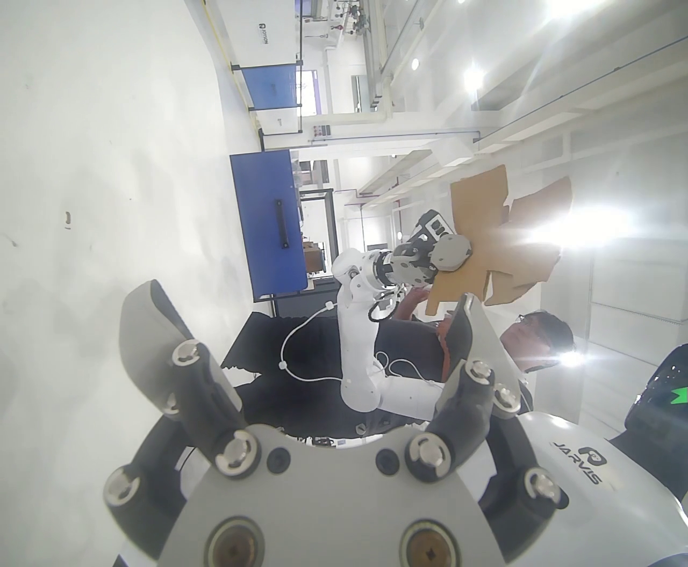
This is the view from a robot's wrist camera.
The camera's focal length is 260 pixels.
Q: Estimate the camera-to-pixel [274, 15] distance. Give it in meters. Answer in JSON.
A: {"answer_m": 3.05}
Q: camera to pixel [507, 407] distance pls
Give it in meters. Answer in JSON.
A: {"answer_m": 0.08}
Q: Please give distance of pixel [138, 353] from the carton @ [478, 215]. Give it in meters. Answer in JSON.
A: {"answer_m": 0.35}
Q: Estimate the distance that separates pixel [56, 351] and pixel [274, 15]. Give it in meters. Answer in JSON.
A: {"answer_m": 4.56}
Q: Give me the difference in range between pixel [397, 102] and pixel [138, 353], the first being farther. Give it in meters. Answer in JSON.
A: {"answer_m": 5.96}
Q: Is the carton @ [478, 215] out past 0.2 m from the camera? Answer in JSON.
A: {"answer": true}
